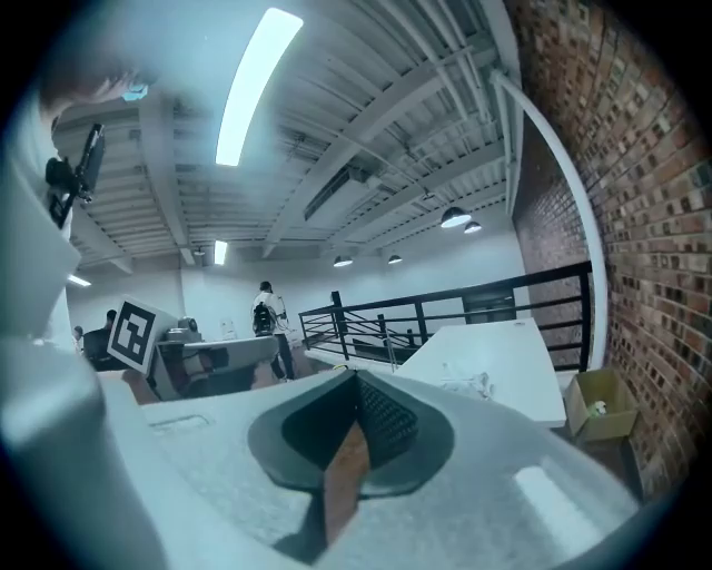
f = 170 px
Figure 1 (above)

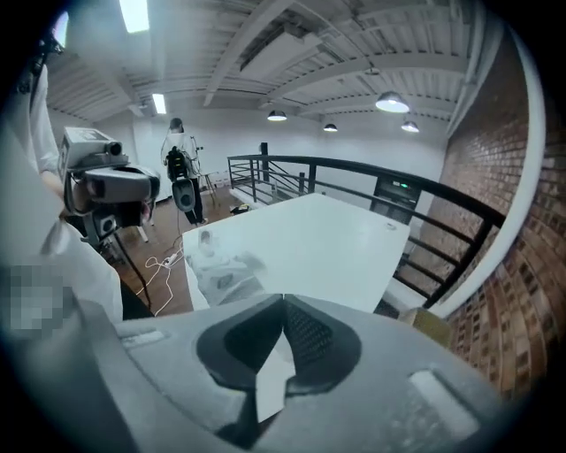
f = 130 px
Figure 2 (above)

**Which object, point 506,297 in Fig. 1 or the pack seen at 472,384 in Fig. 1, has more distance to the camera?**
point 506,297 in Fig. 1

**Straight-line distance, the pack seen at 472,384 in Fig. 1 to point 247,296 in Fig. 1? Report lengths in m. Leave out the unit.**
4.84

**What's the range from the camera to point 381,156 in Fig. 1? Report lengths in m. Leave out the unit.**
1.67

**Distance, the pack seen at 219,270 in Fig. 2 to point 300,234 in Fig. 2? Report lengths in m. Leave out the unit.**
0.29

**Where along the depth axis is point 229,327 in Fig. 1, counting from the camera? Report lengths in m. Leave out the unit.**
3.52

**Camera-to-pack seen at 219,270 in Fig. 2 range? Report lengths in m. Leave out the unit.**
0.25

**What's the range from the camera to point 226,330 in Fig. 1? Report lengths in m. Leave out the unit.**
3.45

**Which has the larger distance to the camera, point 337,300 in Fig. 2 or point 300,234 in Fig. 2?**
point 300,234 in Fig. 2

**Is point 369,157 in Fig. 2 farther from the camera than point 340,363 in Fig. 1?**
yes

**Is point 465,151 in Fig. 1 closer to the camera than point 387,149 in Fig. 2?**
yes

